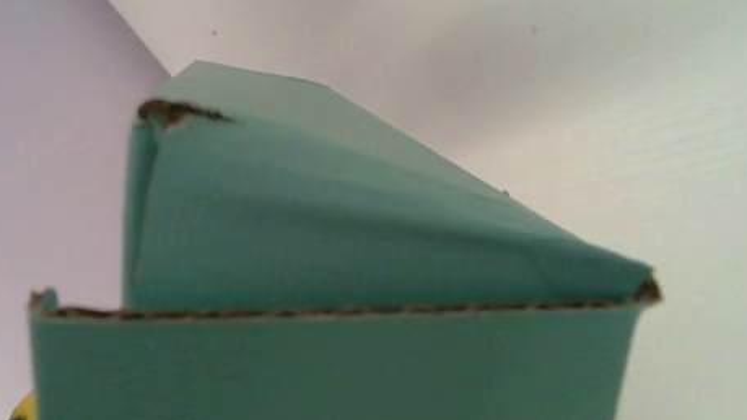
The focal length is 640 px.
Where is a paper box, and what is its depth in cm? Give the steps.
Position in the image: (350, 389)
Opposite edges: (33, 330), (632, 330)
Span in the image = 632 - 33 = 599 px
Physical span ≈ 4.7 cm
Depth = focal length * physical span / span in the image = 640 * 4.7 / 599 = 5.0 cm
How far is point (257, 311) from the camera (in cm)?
5.1
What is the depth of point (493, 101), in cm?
27.4
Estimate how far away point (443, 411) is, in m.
0.051
